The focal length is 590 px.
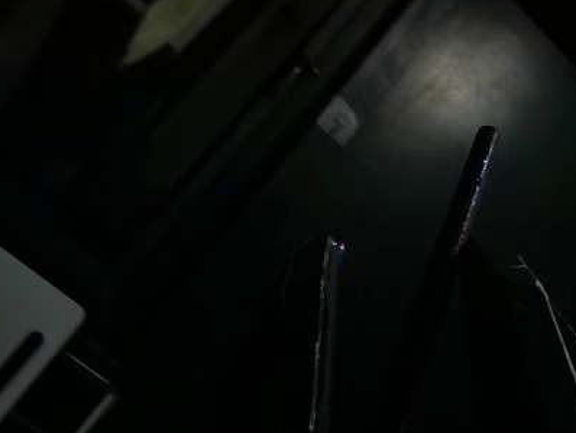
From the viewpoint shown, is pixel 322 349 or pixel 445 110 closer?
pixel 322 349

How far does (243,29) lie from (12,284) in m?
0.450

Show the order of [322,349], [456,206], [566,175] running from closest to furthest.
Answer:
[322,349]
[456,206]
[566,175]

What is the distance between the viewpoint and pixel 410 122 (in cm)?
89.2

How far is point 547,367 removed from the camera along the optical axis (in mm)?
72

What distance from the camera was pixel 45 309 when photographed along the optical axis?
747 millimetres

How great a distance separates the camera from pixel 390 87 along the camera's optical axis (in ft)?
2.914

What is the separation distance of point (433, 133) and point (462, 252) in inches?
33.02

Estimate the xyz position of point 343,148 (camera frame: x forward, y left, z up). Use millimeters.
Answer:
(858, -83, 102)

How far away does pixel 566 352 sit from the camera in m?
0.073

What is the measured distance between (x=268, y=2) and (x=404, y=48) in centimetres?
22.6

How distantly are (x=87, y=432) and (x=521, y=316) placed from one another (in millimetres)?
732

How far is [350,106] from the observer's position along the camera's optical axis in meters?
0.862

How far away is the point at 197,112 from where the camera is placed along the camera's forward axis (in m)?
0.820

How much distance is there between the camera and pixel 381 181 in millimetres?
873

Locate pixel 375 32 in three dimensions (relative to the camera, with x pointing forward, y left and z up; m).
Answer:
(0.884, -0.136, 0.287)

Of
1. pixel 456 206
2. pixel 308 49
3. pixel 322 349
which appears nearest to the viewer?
pixel 322 349

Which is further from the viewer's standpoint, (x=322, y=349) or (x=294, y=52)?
(x=294, y=52)

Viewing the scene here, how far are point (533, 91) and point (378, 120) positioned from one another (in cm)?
31.5

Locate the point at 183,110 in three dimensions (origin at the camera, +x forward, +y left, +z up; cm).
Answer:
(81.6, 14.5, 14.8)

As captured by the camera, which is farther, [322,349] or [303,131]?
[303,131]

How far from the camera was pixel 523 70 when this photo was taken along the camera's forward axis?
0.967 metres

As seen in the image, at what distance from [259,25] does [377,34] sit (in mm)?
186
